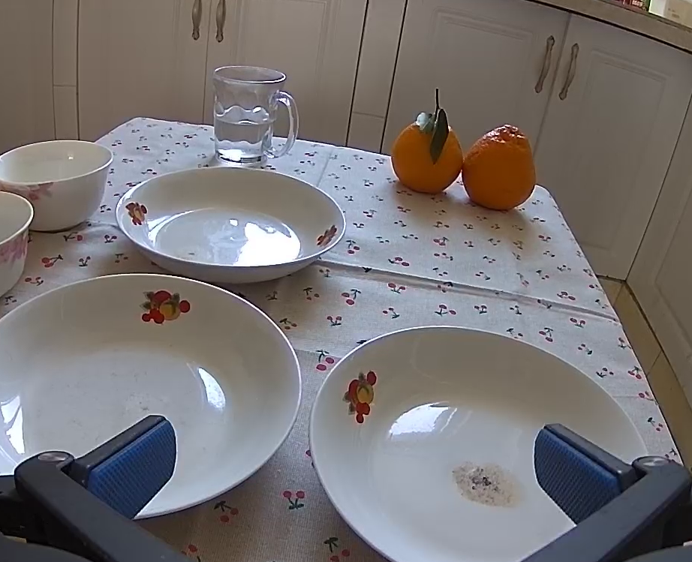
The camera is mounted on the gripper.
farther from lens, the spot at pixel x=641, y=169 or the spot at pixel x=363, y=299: The spot at pixel x=641, y=169.
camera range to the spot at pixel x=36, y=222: 401 mm.
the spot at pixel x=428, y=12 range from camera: 1167 mm.
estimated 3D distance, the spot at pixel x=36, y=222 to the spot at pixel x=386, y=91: 1024 mm.
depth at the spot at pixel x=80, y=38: 1249 mm.
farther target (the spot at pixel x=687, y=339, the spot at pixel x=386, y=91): The spot at pixel x=386, y=91.
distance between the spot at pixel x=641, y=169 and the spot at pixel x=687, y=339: 466 mm.
